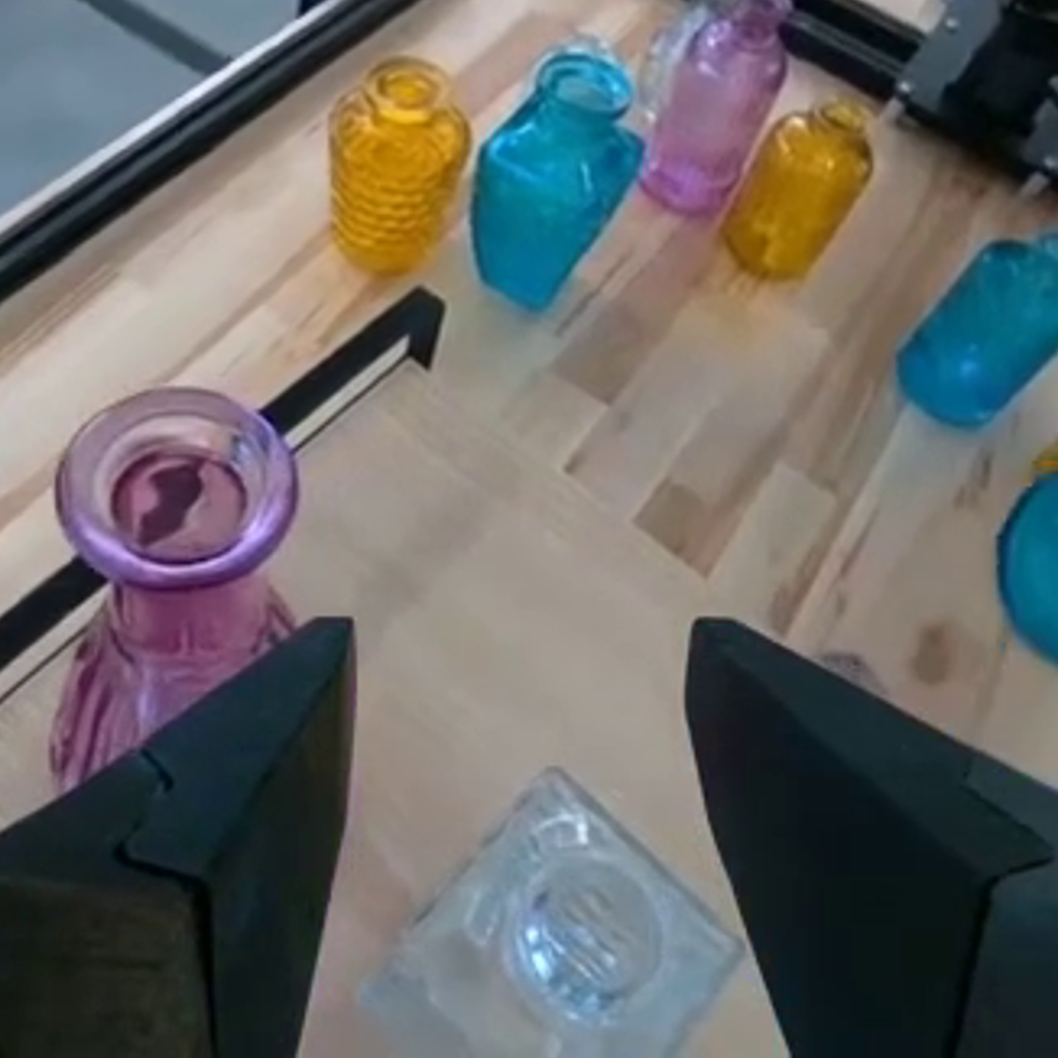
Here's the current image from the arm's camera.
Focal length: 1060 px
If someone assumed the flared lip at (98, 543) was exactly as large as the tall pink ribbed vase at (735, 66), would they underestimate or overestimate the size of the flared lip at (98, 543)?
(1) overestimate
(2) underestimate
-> 1
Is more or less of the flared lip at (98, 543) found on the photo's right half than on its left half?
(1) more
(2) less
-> 2
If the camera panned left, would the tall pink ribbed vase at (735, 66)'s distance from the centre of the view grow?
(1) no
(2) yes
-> 2
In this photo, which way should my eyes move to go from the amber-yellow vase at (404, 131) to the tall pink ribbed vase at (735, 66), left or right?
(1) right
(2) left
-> 1
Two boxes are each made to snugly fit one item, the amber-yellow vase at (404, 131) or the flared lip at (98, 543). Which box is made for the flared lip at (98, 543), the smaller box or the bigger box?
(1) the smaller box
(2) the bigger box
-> 1
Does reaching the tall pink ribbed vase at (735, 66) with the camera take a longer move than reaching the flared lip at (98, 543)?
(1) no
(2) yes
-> 2
